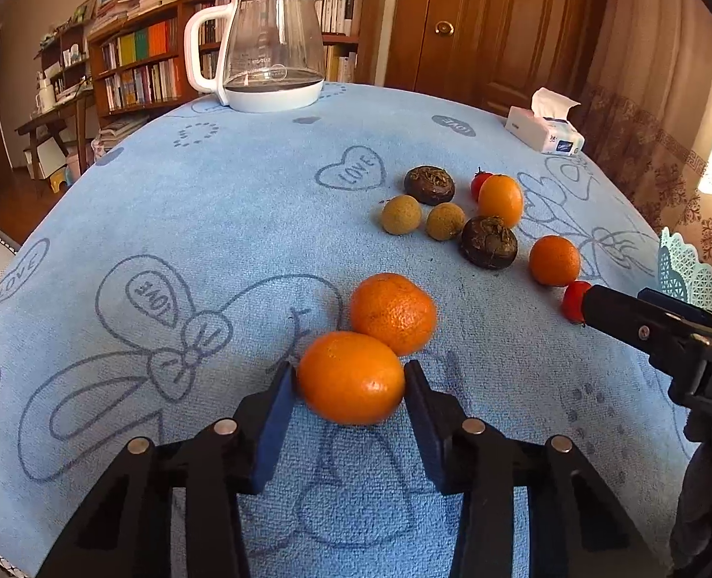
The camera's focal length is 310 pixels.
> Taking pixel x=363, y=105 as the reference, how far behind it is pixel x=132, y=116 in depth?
31.6 inches
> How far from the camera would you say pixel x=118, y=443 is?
3.5 inches
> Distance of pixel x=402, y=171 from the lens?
10.2 inches
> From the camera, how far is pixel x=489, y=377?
5.5 inches
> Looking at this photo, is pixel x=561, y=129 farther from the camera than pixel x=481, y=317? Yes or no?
yes
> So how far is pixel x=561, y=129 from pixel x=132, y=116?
76.9 inches
